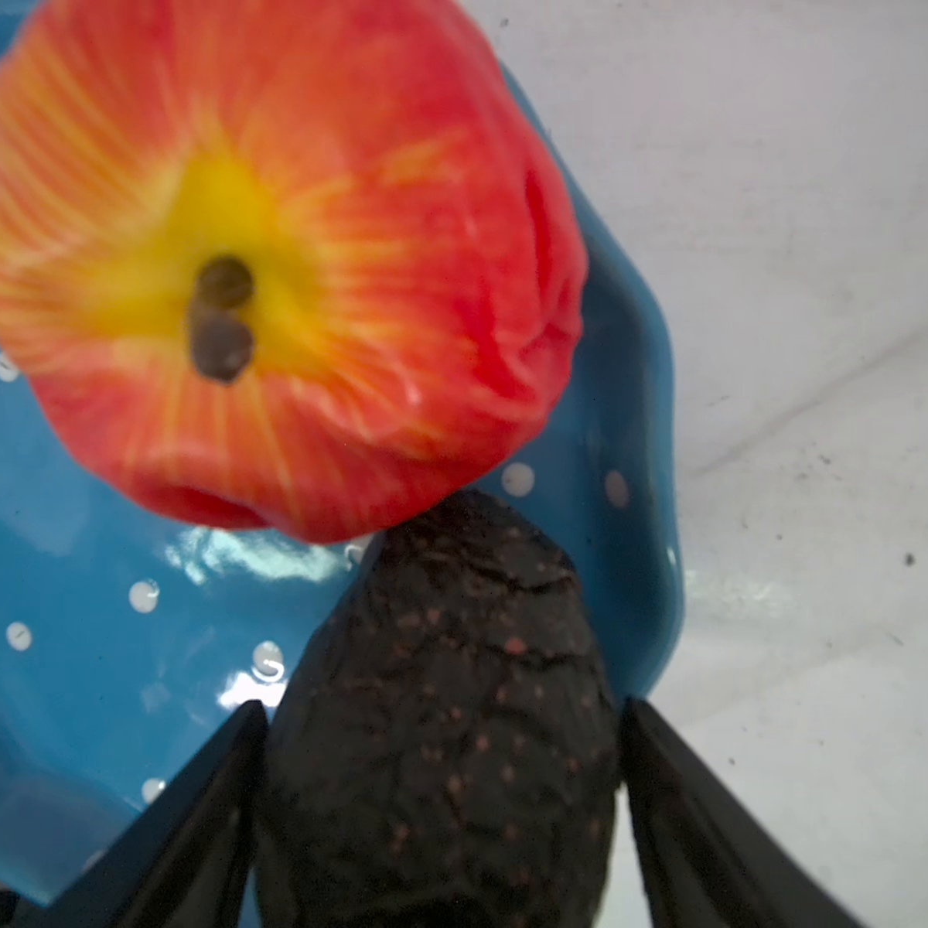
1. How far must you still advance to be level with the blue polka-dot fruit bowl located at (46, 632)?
Approx. 32 millimeters.
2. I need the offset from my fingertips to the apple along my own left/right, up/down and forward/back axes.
15 millimeters left, 82 millimeters up and 17 millimeters back in the gripper frame.
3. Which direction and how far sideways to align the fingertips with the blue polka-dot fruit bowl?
About 99 millimeters left.
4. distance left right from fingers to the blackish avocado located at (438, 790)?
1 millimeter left, more or less.
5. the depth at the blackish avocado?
63 millimeters from the camera.
